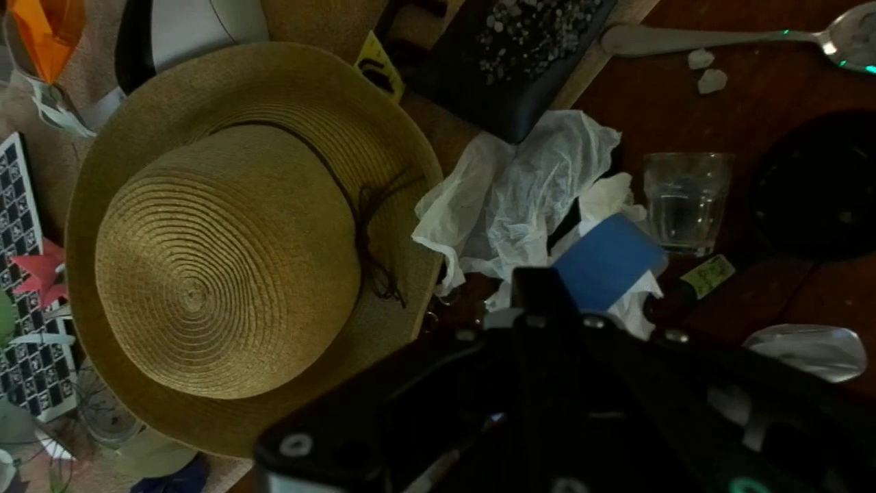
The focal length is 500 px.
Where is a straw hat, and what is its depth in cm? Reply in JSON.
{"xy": [233, 313], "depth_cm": 30.9}
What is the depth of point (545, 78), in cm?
35.3
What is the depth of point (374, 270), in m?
0.391
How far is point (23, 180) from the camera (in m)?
0.530
